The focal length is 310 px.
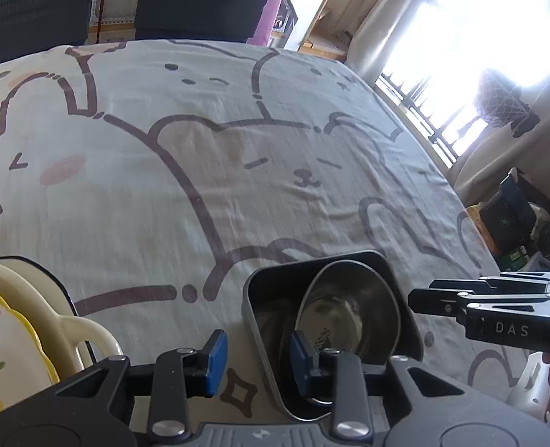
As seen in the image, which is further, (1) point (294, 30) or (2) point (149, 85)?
(1) point (294, 30)

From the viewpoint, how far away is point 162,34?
2.591 feet

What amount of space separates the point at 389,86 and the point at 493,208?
5.170 ft

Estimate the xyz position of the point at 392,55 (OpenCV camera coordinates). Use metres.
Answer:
(1.070, -1.562, 2.416)

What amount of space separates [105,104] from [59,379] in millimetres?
308

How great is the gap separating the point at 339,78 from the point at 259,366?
1.824 ft

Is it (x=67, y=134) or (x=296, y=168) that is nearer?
(x=67, y=134)

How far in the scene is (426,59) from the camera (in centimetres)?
225.3

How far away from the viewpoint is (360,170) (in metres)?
0.402

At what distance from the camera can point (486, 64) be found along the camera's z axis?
1.242 metres

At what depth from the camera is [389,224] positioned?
36.3cm

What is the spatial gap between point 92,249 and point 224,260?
10.9 cm

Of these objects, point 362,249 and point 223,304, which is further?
point 362,249

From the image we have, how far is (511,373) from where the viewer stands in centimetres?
31.7

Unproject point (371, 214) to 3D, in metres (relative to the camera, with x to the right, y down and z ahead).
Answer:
(0.113, -0.012, 0.356)

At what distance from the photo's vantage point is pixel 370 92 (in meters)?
0.590

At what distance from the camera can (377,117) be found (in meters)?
0.527
